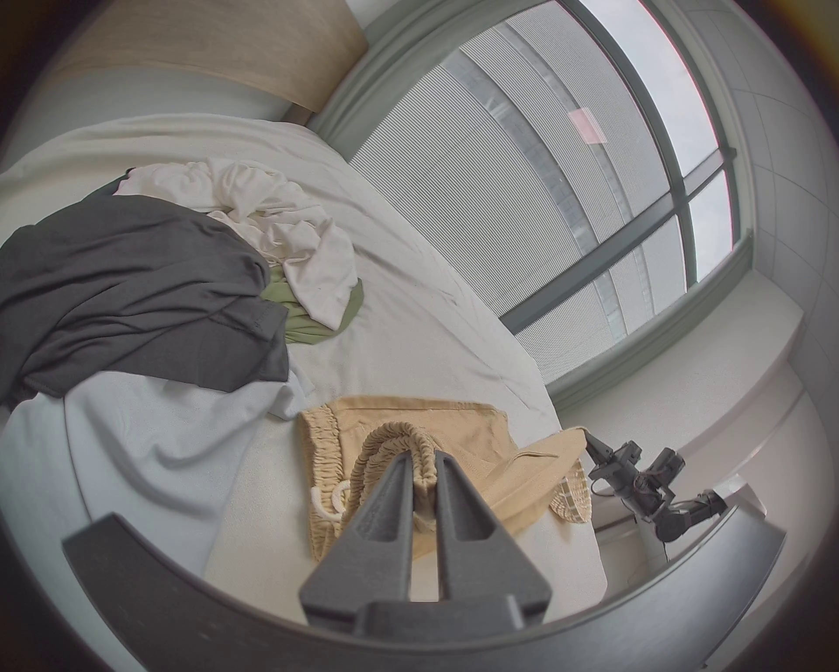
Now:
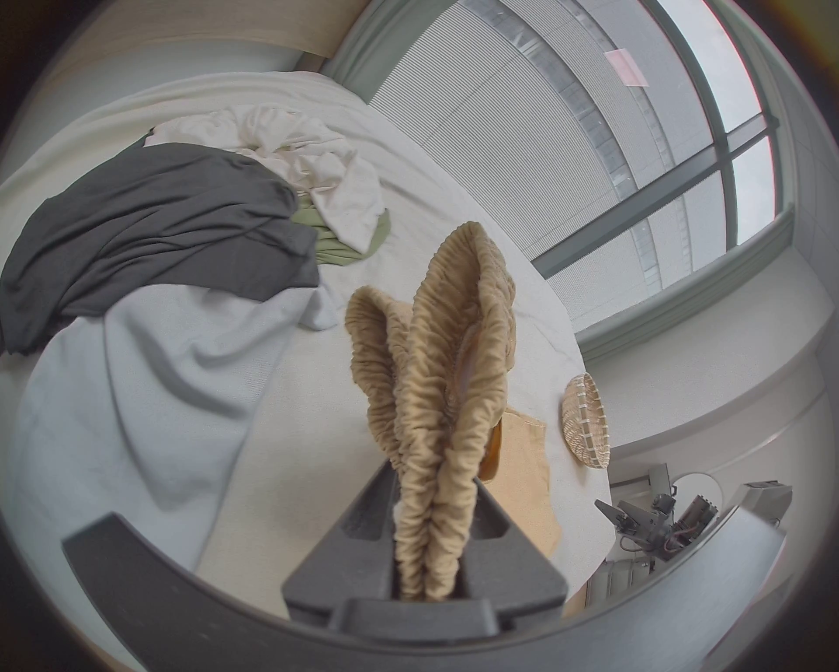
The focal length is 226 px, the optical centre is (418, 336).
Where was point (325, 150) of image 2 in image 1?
[300, 219]
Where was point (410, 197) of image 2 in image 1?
[385, 264]
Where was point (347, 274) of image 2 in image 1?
[318, 354]
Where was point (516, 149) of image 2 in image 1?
[485, 213]
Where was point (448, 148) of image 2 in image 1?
[422, 211]
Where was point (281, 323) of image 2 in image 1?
[246, 421]
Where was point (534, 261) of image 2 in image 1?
[502, 318]
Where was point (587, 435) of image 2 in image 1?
[567, 494]
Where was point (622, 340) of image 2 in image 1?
[592, 386]
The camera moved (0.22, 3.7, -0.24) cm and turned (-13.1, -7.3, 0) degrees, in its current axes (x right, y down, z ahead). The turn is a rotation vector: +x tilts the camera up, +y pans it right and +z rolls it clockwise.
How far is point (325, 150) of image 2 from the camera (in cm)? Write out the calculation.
In image 1: (300, 219)
Lens distortion: too large to triangulate
Estimated depth ≈ 22.8 cm
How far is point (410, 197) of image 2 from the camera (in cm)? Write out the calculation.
In image 1: (385, 264)
Lens distortion: too large to triangulate
Estimated depth ≈ 44.7 cm
